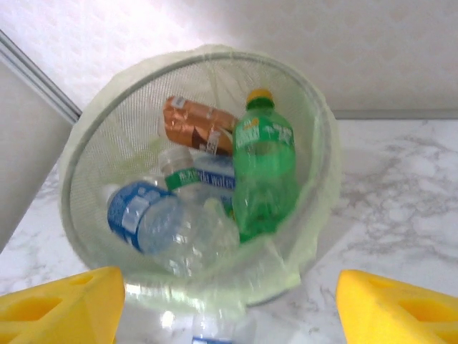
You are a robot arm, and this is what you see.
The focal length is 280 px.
If the arm adds an item to the left end of the row formed by the blue label at [142, 218] and the green bottle at [264, 175], which one does it go next to, the blue label at [142, 218] or the green bottle at [264, 175]? Answer: The blue label.
If you crop this photo from the top edge downward, is the orange-brown label at [197, 124] the last of the two to be cut away, compared with the blue label at [142, 218]? Answer: No.
Which way should a virtual pan shift the view, left or right, so that the blue label at [142, 218] drifts toward the centre? Answer: Left.
Printing this photo line by line beginning at the top, would the orange-brown label at [197, 124] start printing earlier than the blue label at [142, 218]? Answer: Yes.
